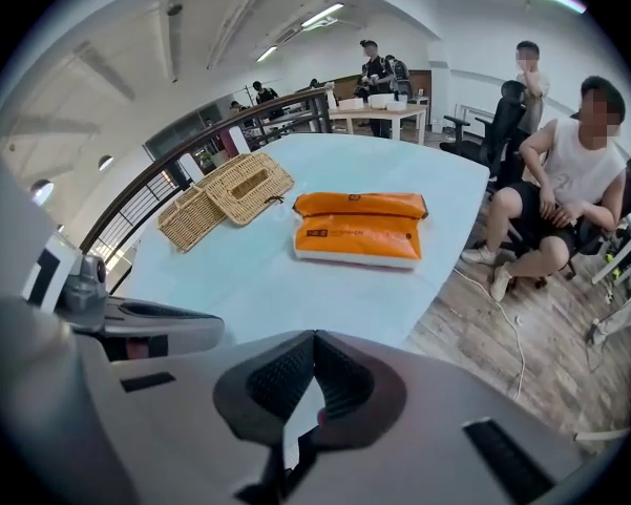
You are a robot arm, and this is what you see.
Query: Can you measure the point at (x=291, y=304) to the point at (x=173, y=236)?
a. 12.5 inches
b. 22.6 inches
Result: a
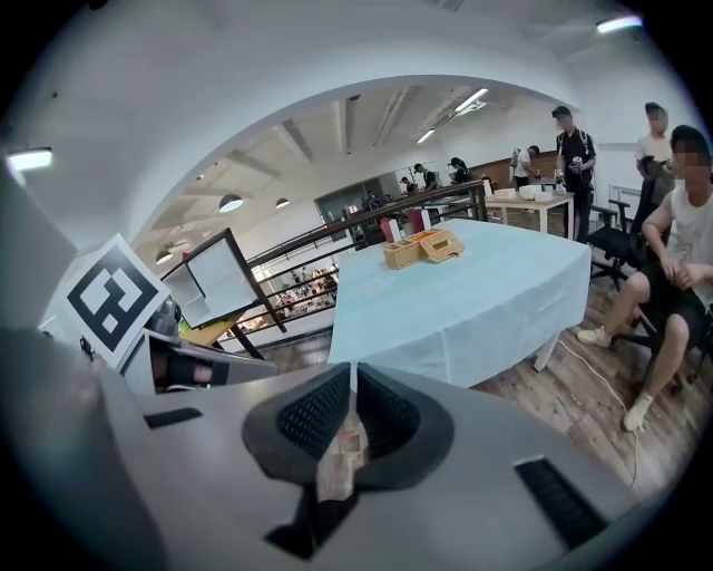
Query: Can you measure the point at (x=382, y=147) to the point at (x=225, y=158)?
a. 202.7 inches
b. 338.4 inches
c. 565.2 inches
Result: a
